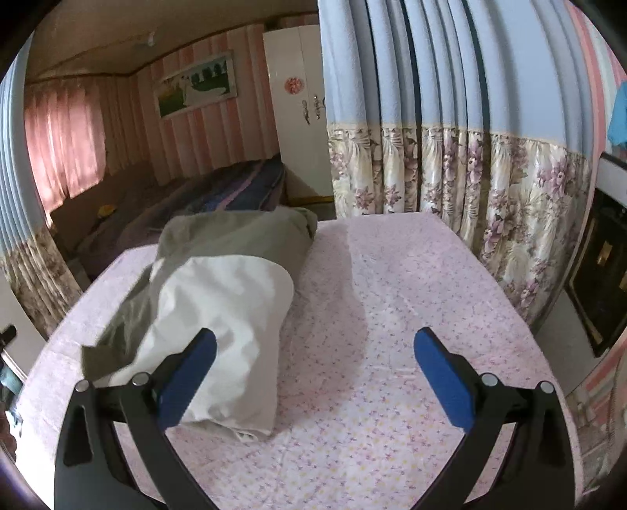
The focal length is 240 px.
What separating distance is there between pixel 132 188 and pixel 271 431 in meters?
3.675

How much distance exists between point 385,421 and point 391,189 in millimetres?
529

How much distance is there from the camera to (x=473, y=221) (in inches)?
22.77

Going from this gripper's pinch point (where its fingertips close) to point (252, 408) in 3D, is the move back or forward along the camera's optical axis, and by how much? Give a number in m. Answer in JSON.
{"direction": "forward", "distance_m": 0.047}

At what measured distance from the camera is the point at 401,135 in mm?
501

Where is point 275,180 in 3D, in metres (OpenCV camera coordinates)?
(-0.322, -0.647, 1.931)

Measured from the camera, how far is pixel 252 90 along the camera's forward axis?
2.544 m

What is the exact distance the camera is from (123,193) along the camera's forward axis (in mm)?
2417

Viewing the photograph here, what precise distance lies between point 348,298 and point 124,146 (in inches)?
151.93

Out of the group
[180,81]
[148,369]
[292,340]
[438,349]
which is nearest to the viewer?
[438,349]

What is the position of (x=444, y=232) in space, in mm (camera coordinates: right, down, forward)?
(298, -59, 495)

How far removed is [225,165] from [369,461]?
11.784 feet

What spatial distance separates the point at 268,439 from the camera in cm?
19.4

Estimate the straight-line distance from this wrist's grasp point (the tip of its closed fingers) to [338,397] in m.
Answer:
0.154

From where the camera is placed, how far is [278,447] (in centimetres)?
18.6

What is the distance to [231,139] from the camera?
9.587 feet

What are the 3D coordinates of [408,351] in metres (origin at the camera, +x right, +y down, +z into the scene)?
(0.115, 0.114, 0.263)

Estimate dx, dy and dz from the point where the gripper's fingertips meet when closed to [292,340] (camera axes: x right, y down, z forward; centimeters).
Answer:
(-3.0, 7.3, 17.9)

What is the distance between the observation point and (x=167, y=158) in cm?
297.9

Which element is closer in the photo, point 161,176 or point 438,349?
point 438,349

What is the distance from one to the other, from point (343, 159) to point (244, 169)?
2293mm

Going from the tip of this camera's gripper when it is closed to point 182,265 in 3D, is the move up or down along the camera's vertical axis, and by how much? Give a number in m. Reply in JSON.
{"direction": "up", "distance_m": 0.026}

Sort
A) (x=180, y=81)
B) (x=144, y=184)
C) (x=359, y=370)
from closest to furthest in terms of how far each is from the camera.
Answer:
(x=359, y=370) < (x=180, y=81) < (x=144, y=184)

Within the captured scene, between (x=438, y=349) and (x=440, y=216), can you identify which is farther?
(x=440, y=216)

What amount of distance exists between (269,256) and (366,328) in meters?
0.162

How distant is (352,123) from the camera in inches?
19.29

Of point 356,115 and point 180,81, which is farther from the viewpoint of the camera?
point 180,81
